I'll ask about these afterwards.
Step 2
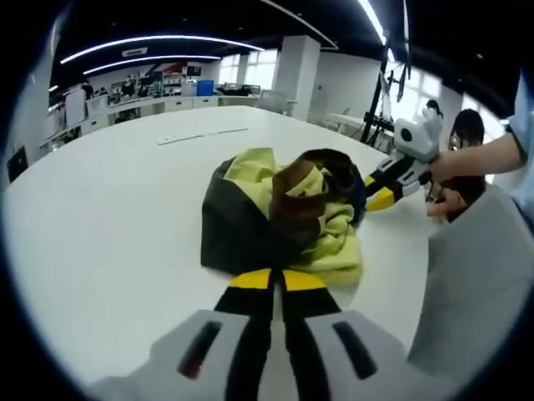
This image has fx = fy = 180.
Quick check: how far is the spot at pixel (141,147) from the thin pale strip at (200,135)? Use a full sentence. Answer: Going straight from the spot at pixel (141,147) to the thin pale strip at (200,135) covers 0.169 meters.
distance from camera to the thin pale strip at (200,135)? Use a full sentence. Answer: The camera is separated from the thin pale strip at (200,135) by 0.436 meters.
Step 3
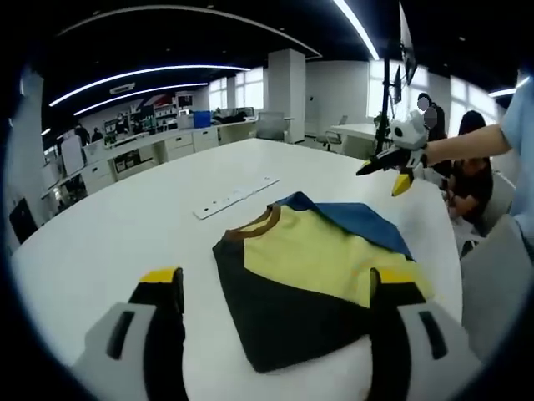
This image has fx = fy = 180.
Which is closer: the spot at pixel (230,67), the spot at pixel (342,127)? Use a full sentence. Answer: Of the spot at pixel (230,67) and the spot at pixel (342,127), the lower depth value goes to the spot at pixel (342,127).
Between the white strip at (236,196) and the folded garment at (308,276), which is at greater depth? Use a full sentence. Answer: Of the white strip at (236,196) and the folded garment at (308,276), the more remote from the camera is the white strip.
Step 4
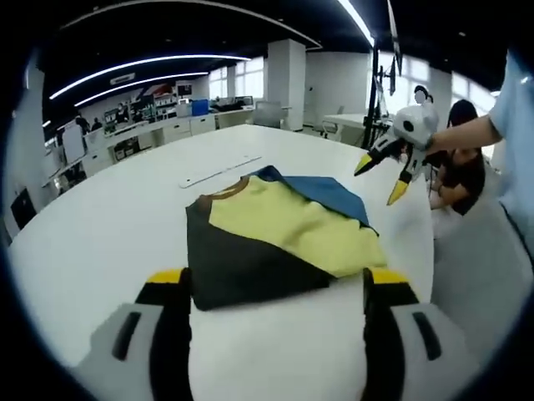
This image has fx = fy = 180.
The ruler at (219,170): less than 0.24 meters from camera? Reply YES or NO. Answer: NO
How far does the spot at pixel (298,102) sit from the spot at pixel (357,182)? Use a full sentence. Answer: The distance of the spot at pixel (357,182) from the spot at pixel (298,102) is about 4.403 meters.
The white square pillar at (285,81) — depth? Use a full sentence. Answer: In this image, the depth of the white square pillar at (285,81) is roughly 3.675 meters.
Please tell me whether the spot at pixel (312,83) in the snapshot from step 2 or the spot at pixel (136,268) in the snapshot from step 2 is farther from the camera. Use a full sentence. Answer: Between the spot at pixel (312,83) in the snapshot from step 2 and the spot at pixel (136,268) in the snapshot from step 2, the more distant from the lens is the spot at pixel (312,83) in the snapshot from step 2.
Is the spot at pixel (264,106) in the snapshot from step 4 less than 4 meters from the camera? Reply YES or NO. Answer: YES
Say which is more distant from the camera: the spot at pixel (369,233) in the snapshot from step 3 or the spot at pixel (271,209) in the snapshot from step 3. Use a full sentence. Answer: For the spot at pixel (369,233) in the snapshot from step 3 versus the spot at pixel (271,209) in the snapshot from step 3, the deeper object is the spot at pixel (271,209) in the snapshot from step 3.
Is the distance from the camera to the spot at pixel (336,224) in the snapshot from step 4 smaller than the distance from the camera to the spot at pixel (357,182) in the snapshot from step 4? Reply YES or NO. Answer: YES
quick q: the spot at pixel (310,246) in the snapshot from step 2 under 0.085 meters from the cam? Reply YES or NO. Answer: NO
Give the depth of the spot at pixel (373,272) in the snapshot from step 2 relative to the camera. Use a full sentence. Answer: Measured from the camera, the spot at pixel (373,272) in the snapshot from step 2 is 0.154 meters away.
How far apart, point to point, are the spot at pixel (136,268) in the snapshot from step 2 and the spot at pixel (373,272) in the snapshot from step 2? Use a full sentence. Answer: A straight line from the spot at pixel (136,268) in the snapshot from step 2 to the spot at pixel (373,272) in the snapshot from step 2 would be 0.237 meters long.
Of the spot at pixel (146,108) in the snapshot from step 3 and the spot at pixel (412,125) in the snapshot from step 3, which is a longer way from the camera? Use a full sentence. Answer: Checking the spot at pixel (146,108) in the snapshot from step 3 against the spot at pixel (412,125) in the snapshot from step 3, the farther from the camera turns out to be the spot at pixel (146,108) in the snapshot from step 3.
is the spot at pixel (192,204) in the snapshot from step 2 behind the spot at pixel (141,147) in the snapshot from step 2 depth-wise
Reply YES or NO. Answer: NO
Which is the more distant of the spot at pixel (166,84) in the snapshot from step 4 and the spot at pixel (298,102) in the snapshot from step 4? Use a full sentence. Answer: Of the two, the spot at pixel (166,84) in the snapshot from step 4 and the spot at pixel (298,102) in the snapshot from step 4, the farther is the spot at pixel (166,84) in the snapshot from step 4.
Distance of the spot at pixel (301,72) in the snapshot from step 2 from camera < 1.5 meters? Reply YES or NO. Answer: NO
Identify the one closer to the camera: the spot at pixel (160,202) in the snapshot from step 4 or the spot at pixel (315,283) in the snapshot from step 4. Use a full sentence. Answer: From the camera's viewpoint, the closer of the spot at pixel (160,202) in the snapshot from step 4 and the spot at pixel (315,283) in the snapshot from step 4 is the spot at pixel (315,283) in the snapshot from step 4.
